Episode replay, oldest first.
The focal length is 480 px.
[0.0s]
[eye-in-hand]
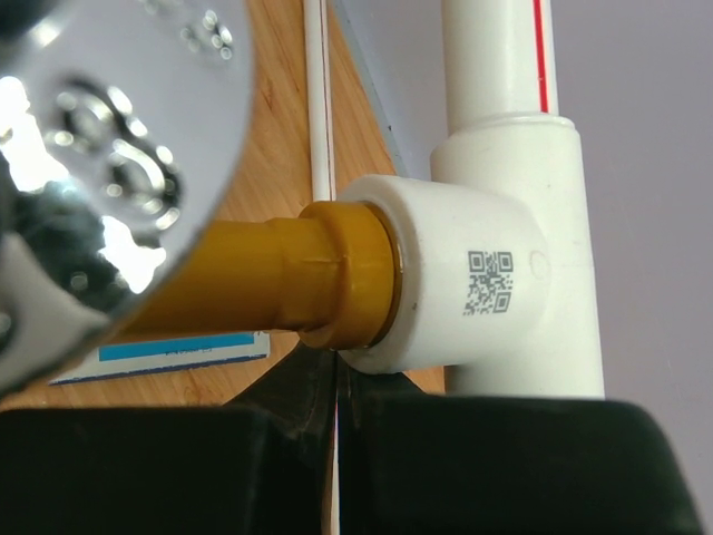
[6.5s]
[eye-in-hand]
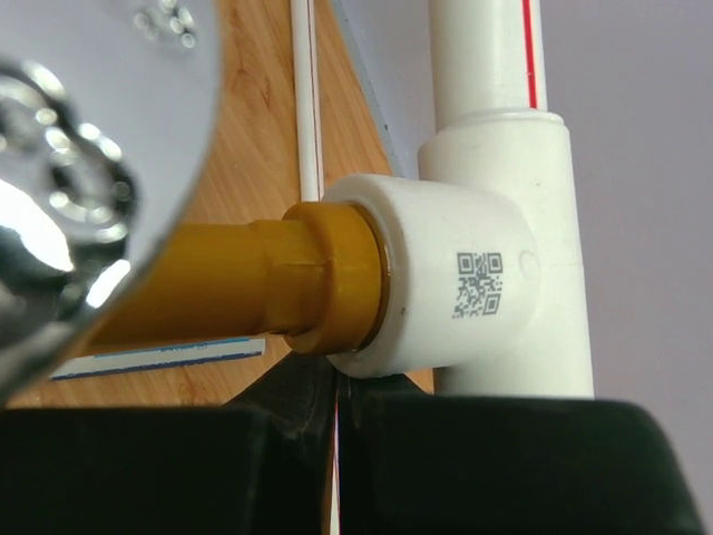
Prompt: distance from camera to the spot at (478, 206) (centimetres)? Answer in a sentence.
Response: I'd estimate 8.6 cm.

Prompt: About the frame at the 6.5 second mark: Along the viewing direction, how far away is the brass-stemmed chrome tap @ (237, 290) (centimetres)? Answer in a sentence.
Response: I'd estimate 7.0 cm.

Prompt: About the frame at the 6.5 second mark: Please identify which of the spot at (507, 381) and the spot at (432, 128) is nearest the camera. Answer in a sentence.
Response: The spot at (507, 381) is closer to the camera.

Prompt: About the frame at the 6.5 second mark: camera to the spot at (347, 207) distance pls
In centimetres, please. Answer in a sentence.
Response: It's 8.3 cm away.

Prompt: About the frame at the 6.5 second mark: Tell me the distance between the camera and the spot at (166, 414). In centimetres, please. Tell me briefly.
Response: About 3.3 cm.

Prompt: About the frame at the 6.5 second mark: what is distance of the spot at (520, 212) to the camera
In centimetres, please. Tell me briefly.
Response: Around 9.2 cm.

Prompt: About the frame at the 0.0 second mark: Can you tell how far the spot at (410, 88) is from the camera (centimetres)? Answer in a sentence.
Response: It's 58.8 cm away.

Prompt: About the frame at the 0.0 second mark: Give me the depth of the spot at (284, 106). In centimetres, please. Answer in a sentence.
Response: I'd say 52.0 cm.

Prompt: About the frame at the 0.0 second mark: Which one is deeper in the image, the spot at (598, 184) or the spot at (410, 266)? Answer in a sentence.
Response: It would be the spot at (598, 184).

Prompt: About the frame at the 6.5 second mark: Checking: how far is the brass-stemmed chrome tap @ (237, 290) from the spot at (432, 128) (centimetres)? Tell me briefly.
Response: Roughly 55.7 cm in a straight line.

